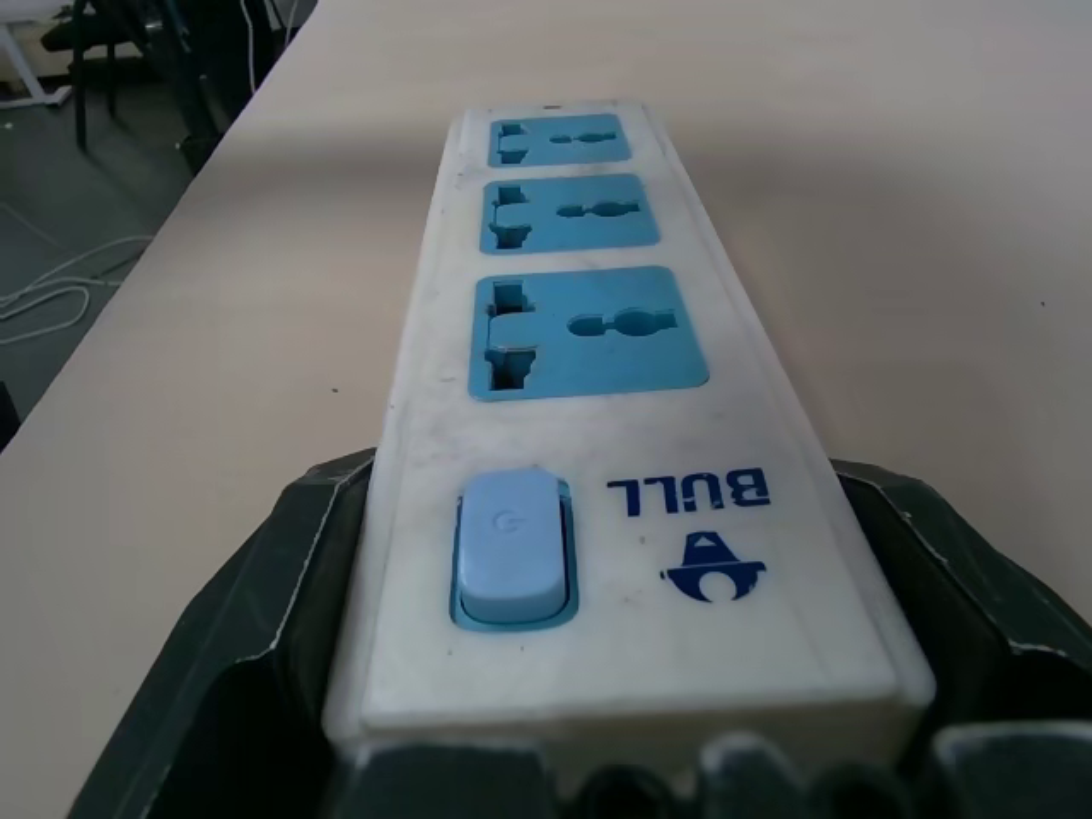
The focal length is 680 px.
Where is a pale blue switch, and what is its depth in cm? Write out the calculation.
Location: (509, 548)
Endpoints: (458, 546), (563, 546)
Apparent size = 563 - 458 = 105 px
True size ≈ 1.1 cm
Depth = focal length × true size / apparent size = 680 × 1.1 / 105 = 7.1 cm
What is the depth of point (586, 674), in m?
0.061
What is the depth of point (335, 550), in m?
0.070
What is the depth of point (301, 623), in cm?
6.1
